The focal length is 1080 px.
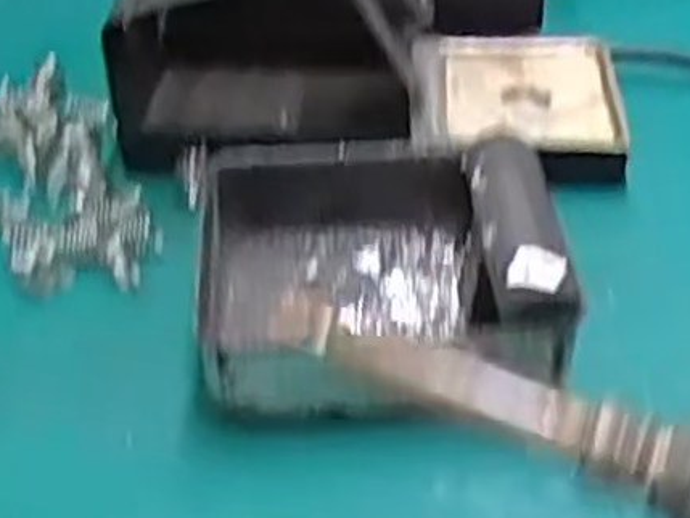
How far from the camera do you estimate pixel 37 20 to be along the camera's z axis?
17.12 inches

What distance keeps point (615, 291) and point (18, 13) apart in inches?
10.15

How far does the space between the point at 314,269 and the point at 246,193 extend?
0.097 feet

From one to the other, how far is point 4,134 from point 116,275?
8.1cm

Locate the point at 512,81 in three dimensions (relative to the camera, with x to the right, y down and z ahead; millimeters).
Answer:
(58, -62, 374)

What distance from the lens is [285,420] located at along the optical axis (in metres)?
0.265

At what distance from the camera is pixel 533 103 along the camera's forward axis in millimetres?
365

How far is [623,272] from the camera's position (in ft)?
1.371

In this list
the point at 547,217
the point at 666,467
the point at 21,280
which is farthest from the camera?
the point at 21,280

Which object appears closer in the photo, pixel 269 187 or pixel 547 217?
pixel 547 217

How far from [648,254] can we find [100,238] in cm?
21.4

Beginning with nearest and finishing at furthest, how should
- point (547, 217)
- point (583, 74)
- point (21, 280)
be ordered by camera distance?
point (547, 217), point (21, 280), point (583, 74)

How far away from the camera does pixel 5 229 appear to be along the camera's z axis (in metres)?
0.317

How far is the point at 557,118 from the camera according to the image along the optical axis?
0.353 metres

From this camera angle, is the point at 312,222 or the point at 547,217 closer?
the point at 547,217

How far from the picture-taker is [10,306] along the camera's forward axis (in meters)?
0.299

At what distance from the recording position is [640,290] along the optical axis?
1.380 feet

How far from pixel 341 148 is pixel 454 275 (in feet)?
0.158

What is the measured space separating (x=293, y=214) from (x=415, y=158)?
40 mm

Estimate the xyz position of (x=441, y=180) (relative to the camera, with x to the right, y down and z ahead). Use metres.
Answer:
(0.028, -0.022, 0.309)

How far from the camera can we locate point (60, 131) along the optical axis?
35.6 cm

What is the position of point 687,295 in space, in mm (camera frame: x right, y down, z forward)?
(135, 14, 420)

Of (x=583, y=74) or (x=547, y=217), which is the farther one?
(x=583, y=74)
